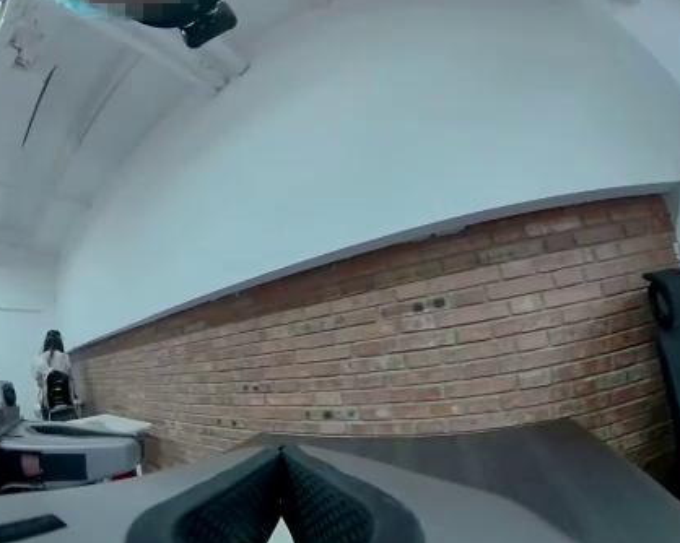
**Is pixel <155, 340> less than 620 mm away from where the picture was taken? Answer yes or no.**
no

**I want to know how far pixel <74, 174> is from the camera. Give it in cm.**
approx. 167.2 cm

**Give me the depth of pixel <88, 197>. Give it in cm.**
approx. 200.3 cm

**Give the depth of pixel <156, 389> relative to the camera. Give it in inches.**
approx. 47.5 in

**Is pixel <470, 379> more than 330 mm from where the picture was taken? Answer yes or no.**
yes

